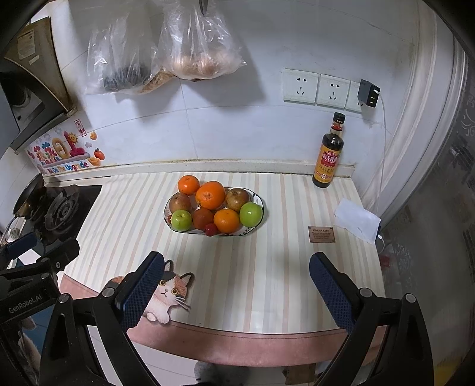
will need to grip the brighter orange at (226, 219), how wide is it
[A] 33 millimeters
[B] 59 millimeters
B
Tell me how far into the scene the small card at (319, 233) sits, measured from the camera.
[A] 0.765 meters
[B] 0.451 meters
B
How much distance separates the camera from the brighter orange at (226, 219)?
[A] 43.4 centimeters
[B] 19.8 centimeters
A
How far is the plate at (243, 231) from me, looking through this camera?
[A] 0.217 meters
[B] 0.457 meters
B
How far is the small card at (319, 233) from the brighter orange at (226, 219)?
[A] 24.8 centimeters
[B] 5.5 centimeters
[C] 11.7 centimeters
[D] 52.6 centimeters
A
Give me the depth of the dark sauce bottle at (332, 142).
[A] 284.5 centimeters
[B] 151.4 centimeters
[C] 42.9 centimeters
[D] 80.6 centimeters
C
